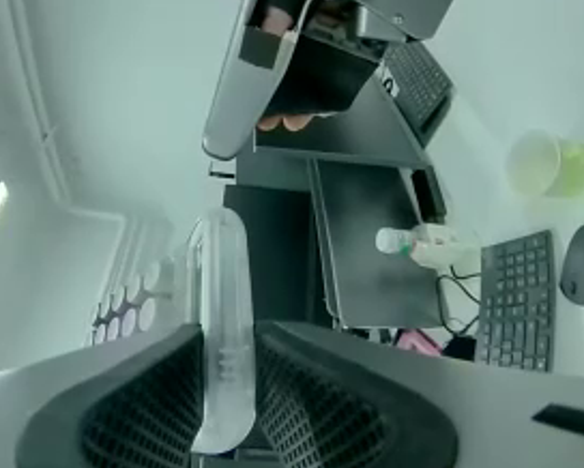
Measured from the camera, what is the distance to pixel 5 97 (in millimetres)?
2031

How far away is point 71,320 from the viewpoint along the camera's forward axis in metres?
2.664

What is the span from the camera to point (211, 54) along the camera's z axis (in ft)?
7.124

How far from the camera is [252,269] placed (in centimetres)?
77.2

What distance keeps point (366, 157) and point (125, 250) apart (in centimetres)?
323.5

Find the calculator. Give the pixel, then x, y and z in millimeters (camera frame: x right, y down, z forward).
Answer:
[220,340], at (-23, 36, 106)

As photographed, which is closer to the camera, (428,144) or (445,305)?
(445,305)

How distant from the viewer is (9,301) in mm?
2472

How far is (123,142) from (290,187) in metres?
2.554

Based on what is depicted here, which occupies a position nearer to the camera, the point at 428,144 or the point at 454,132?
the point at 454,132

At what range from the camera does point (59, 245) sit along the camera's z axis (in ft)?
9.456

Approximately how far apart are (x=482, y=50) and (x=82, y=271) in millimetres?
3478

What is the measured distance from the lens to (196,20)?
6.334ft

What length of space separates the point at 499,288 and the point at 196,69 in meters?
2.463

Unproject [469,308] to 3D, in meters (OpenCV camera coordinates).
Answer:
(0.339, 0.148, 0.617)

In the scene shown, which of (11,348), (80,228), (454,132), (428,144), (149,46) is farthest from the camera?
(80,228)

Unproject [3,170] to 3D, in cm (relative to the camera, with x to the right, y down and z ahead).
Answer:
(-279.5, -50.6, 234.7)

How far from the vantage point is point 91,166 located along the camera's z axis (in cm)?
289.8
